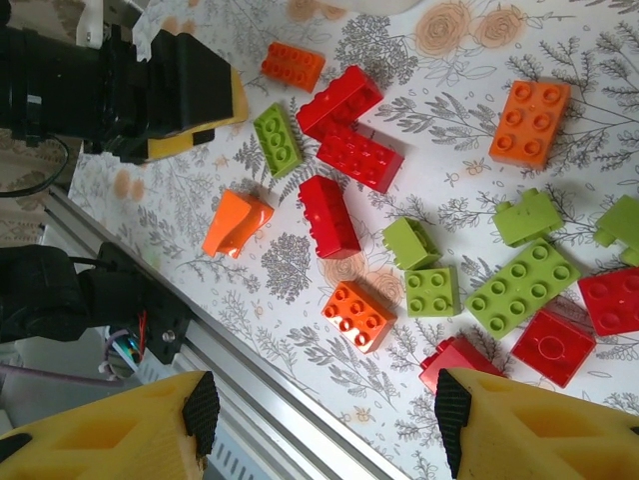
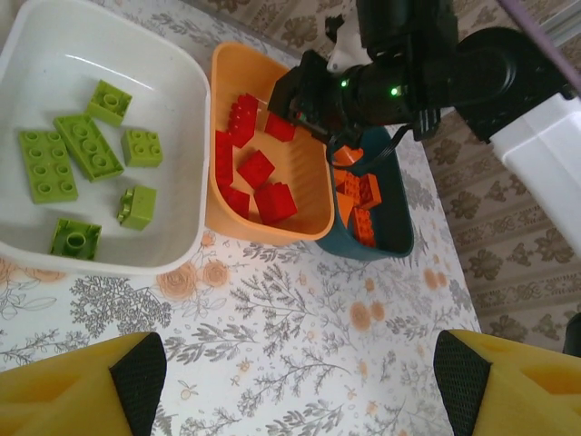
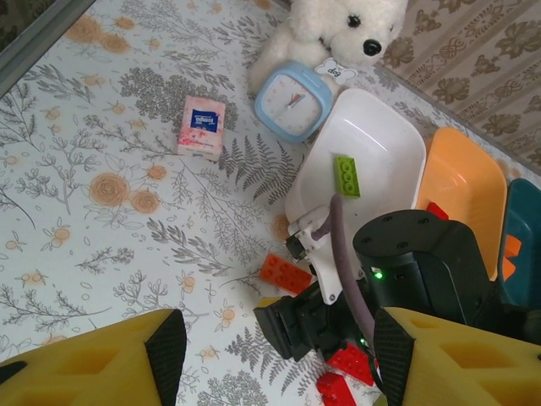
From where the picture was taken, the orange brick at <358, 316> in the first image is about 287 millimetres away.
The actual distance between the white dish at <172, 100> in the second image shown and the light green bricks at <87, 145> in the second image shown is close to 112 millimetres.
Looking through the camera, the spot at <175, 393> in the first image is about 77 millimetres away.
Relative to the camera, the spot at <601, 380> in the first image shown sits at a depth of 220 millimetres.
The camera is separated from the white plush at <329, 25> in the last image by 368 millimetres.
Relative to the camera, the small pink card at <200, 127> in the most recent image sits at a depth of 402 millimetres.
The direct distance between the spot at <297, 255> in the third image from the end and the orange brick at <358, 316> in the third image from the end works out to 88 millimetres.
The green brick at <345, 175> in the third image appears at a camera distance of 480 millimetres.
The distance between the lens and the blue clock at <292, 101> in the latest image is 434 millimetres.
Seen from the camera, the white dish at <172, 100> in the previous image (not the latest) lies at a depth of 394 millimetres.
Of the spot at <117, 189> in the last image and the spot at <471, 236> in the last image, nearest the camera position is the spot at <471, 236> in the last image.
